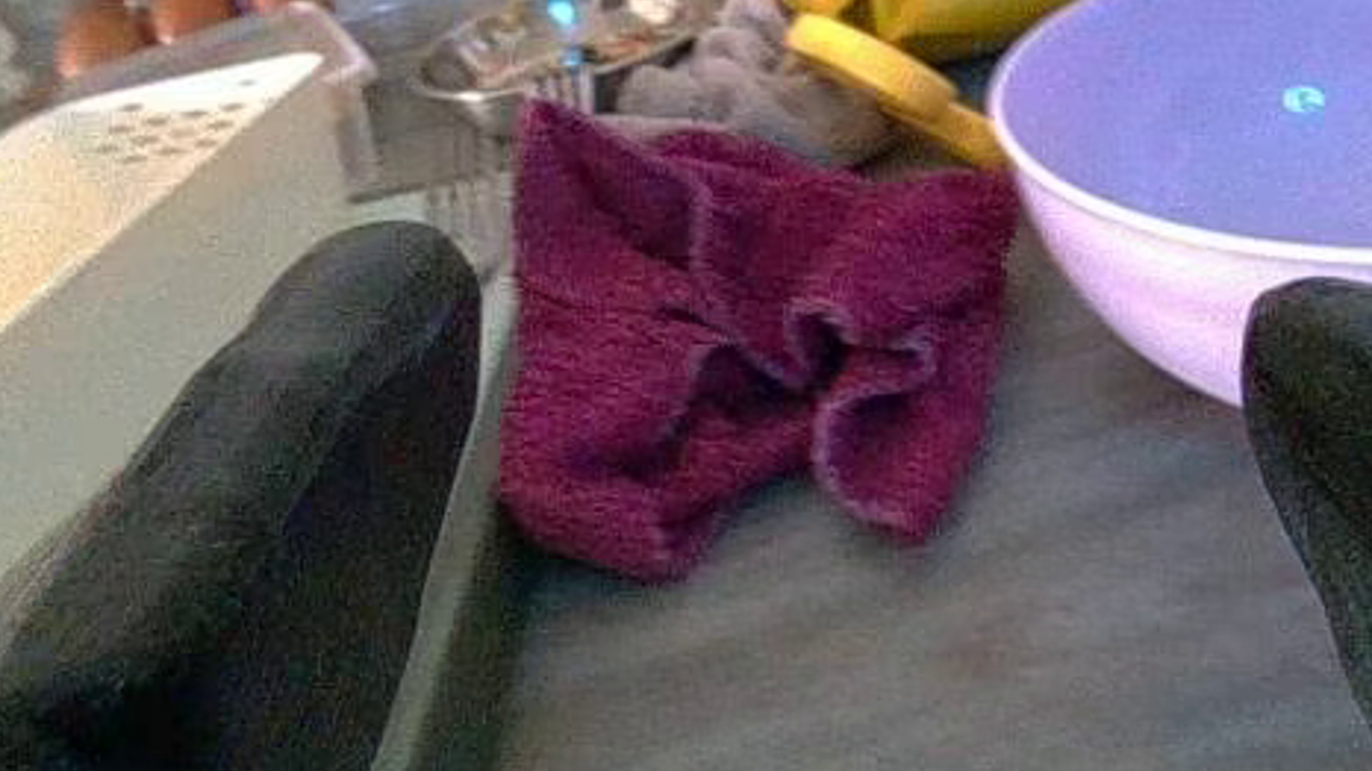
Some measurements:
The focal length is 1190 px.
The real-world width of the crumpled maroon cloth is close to 0.100 metres.
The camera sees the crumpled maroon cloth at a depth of 0.241 metres.
